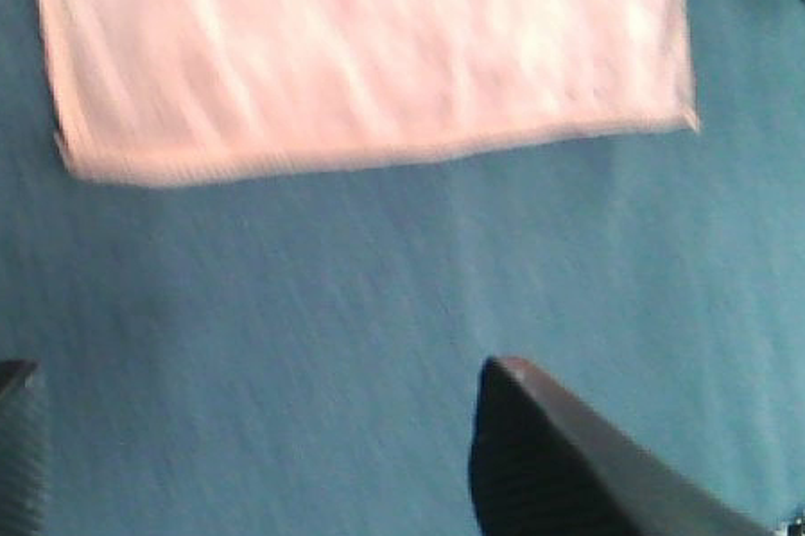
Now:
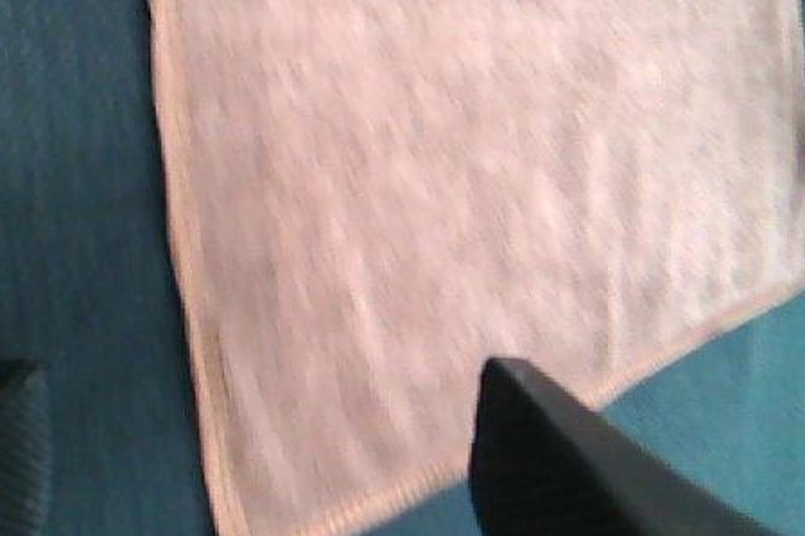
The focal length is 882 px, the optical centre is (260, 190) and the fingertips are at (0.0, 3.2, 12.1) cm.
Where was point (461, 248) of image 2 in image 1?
out of view
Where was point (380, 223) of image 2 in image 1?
out of view
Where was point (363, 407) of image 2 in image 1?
[201, 74]
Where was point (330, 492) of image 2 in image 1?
[169, 131]
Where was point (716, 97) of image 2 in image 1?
out of view
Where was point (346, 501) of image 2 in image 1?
[185, 140]
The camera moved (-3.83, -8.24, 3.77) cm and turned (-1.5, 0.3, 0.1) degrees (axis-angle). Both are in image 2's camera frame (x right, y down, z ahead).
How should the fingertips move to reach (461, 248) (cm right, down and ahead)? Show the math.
Match in image 1: out of view, so can't triangulate
Depth by eye: about 21.4 cm
Right of the camera = (x - centre x) * depth / focal length = (461 - 260) * 21.4 / 882 = 4.9 cm
Down from the camera = (y - centre y) * depth / focal length = (248 - 190) * 21.4 / 882 = 1.4 cm
From the fingertips = (right, down, depth) - fingertips = (4.9, 1.4, 21.4) - (0.0, 3.2, 12.1) = (4.9, -1.8, 9.3) cm
Is that point where the fingertips would close? no
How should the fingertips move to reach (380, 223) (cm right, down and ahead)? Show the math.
Match in image 1: out of view, so can't triangulate
Depth by eye: about 19.4 cm
Right of the camera = (x - centre x) * depth / focal length = (380 - 260) * 19.4 / 882 = 2.6 cm
Down from the camera = (y - centre y) * depth / focal length = (223 - 190) * 19.4 / 882 = 0.7 cm
From the fingertips = (right, down, depth) - fingertips = (2.6, 0.7, 19.4) - (0.0, 3.2, 12.1) = (2.6, -2.5, 7.3) cm
Is that point where the fingertips would close? no
